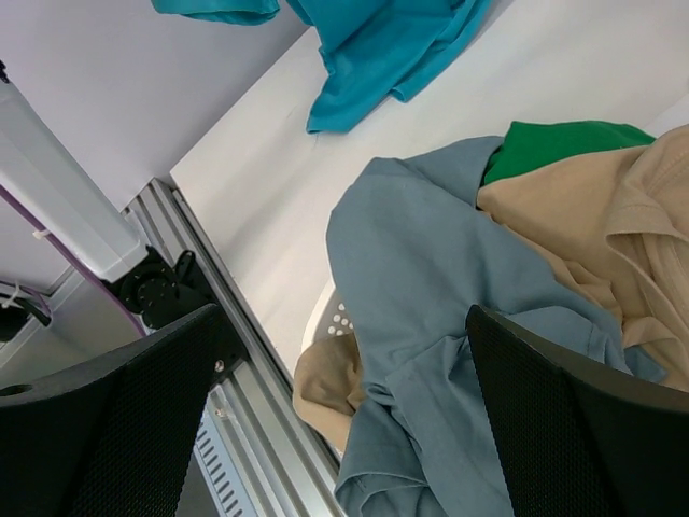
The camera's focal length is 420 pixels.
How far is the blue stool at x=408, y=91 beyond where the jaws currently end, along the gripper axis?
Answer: The camera can't see the blue stool from here.
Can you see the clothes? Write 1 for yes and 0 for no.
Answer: 1
